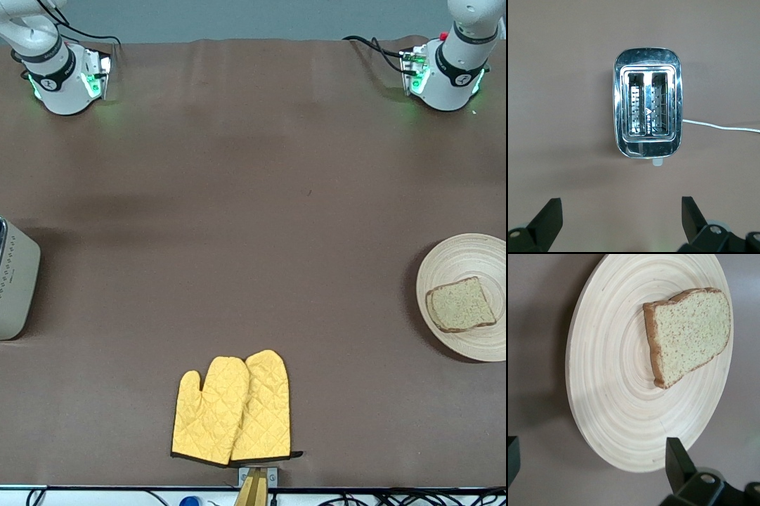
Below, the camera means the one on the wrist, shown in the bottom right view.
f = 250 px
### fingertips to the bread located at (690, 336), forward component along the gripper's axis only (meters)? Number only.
0.187

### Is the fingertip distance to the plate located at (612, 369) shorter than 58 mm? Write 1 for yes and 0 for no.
0

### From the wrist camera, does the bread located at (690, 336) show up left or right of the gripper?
right

